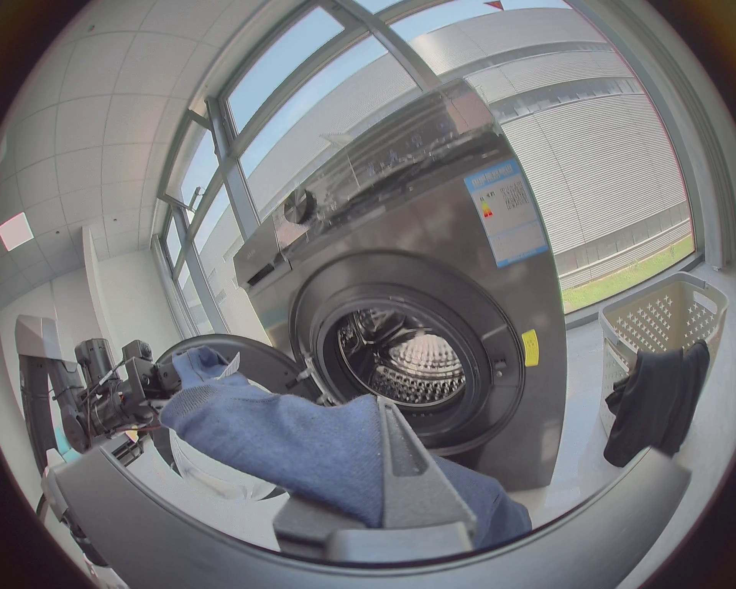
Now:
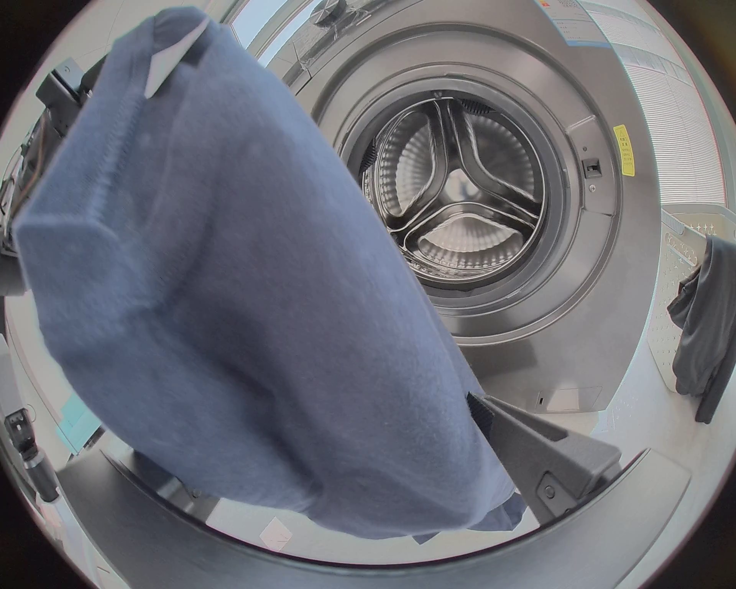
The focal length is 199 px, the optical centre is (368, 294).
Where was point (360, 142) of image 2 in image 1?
[333, 326]
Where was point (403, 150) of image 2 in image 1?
hidden
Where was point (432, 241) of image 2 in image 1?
[401, 353]
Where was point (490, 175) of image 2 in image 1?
hidden
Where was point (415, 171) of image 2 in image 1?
hidden
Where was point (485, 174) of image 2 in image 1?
hidden
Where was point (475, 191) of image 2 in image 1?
hidden
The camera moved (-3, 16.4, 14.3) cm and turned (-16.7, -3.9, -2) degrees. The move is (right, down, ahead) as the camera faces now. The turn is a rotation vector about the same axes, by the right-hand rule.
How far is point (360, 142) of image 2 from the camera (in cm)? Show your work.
Same point in image 1: (333, 326)
Lens distortion: too large to triangulate
Depth ≈ 24.1 cm
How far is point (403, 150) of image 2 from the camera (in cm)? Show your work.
Same point in image 1: hidden, so can't triangulate
Depth ≈ 46.7 cm
